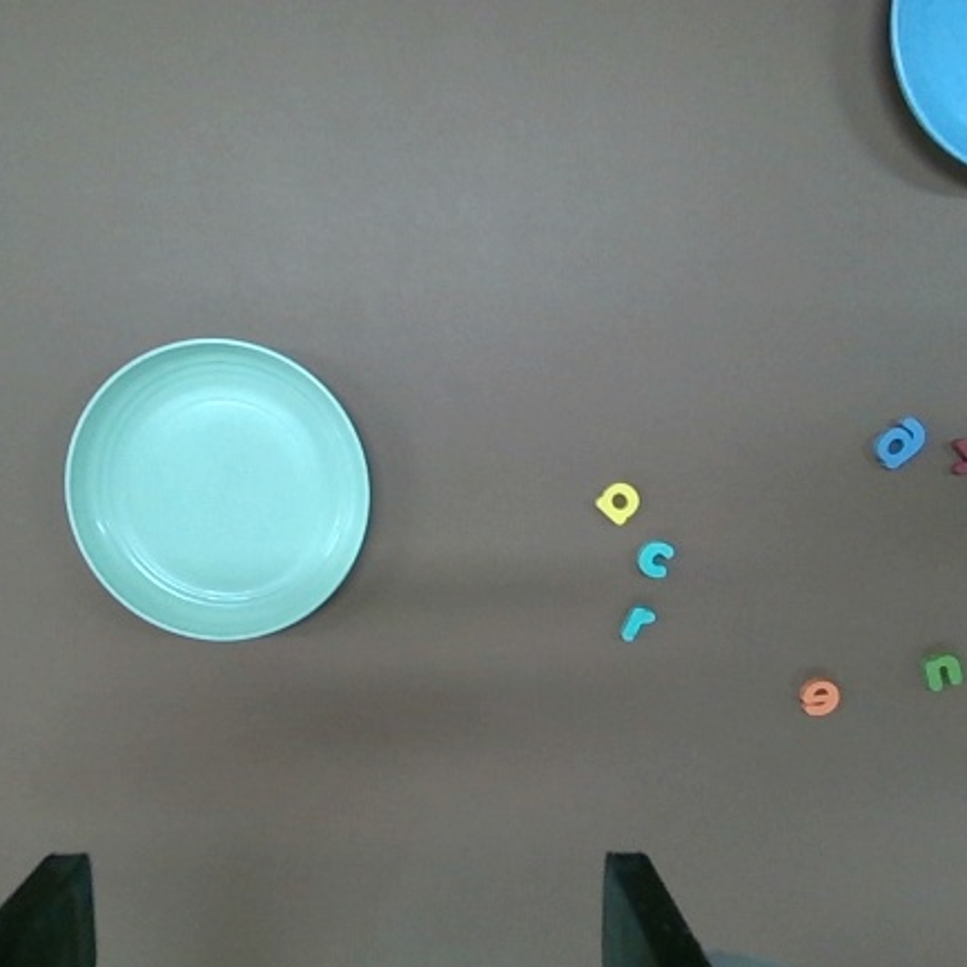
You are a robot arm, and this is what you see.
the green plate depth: 580 mm
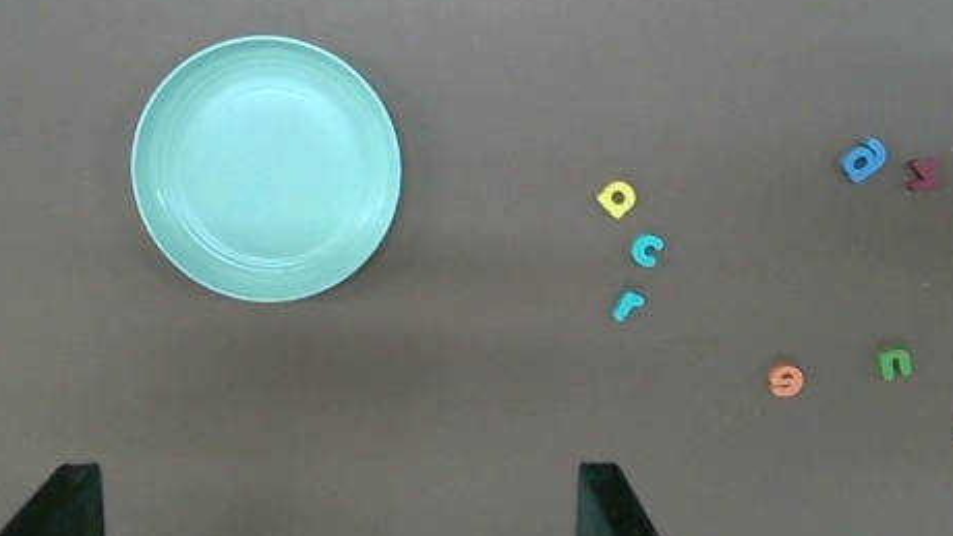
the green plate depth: 610 mm
